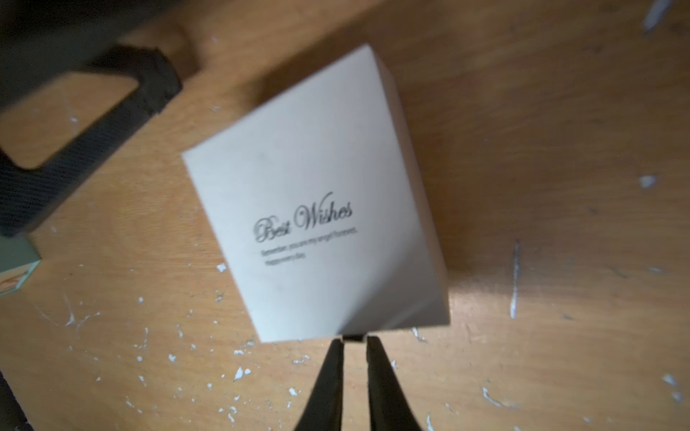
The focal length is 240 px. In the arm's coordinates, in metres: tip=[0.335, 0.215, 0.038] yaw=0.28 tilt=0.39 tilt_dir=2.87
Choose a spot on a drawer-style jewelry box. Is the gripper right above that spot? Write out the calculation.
Drawer-style jewelry box: pixel (317, 193)
Going straight down, the gripper lands at: (368, 305)
Offset right in the image ~ -0.009 m
Offset up in the image ~ 0.059 m
Image right, in the arm's axes = (cos(yaw), sin(yaw)) = (cos(0.28), sin(0.28)) = (0.961, 0.276)
Image up, in the arm's axes = (-sin(yaw), cos(yaw)) = (-0.276, 0.961)
Move = offset right * image right + offset up * image up = -0.009 * (0.961, 0.276) + 0.059 * (-0.276, 0.961) = (-0.025, 0.054) m
Target = tip + move = (0.335, 0.215) + (-0.025, 0.054) = (0.310, 0.269) m
Distance to move = sqrt((-0.025)**2 + 0.054**2) = 0.060 m
Lined up (within 0.02 m)? 0.060 >= 0.02, so no
